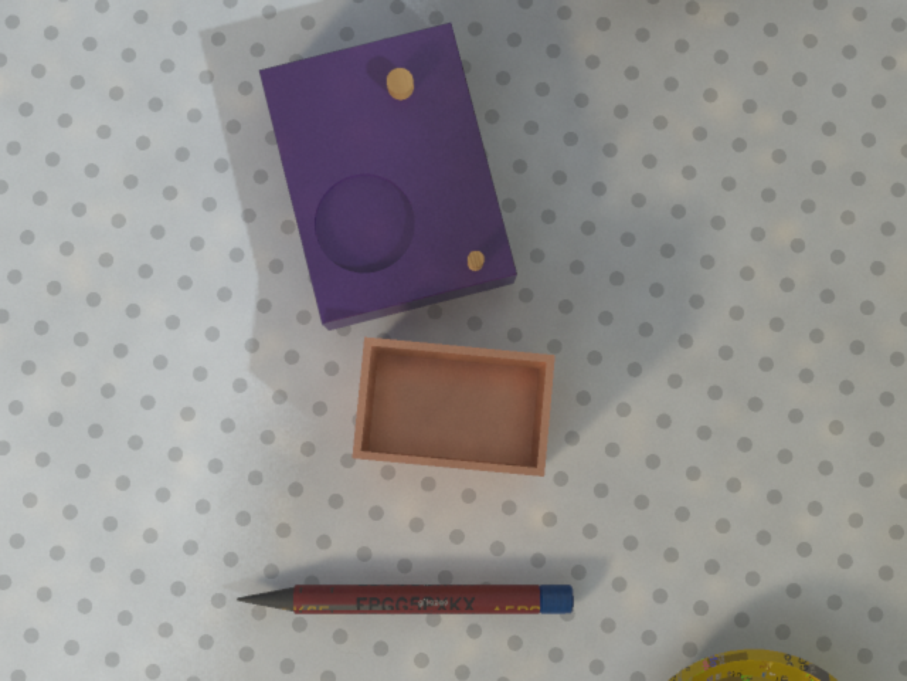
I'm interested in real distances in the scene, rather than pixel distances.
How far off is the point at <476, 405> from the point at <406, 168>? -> 0.100 m
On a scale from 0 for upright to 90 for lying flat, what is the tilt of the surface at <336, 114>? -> 90°
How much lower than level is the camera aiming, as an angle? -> 85°
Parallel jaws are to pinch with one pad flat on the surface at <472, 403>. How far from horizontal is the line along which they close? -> 90°
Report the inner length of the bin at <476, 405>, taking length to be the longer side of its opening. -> 0.066 m
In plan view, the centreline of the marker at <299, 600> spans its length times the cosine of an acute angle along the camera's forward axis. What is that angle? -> 90°
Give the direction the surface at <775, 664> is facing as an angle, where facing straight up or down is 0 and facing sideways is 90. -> 59°
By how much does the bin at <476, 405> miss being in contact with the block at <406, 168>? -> 0.011 m
